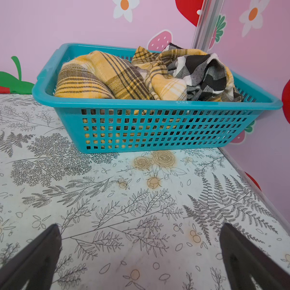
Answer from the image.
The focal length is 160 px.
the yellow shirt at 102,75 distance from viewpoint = 23 cm
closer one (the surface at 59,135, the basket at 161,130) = The basket at 161,130
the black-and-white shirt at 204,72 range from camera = 24 cm
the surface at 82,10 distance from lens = 34 cm
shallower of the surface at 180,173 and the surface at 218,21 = The surface at 180,173
